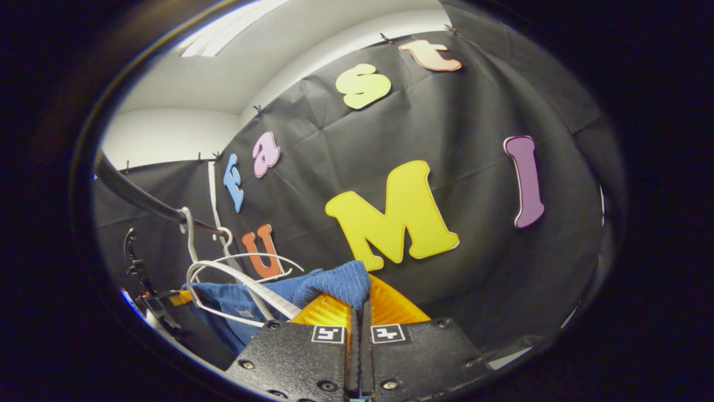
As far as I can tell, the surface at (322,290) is 4.4 inches from the camera.
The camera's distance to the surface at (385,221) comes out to 20.2 inches.
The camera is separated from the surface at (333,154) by 24.2 inches.
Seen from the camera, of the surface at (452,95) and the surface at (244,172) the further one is the surface at (244,172).
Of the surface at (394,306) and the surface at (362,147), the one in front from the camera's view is the surface at (394,306).
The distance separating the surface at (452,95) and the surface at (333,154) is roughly 19.0 inches.
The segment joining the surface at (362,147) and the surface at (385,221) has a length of 11.2 inches.
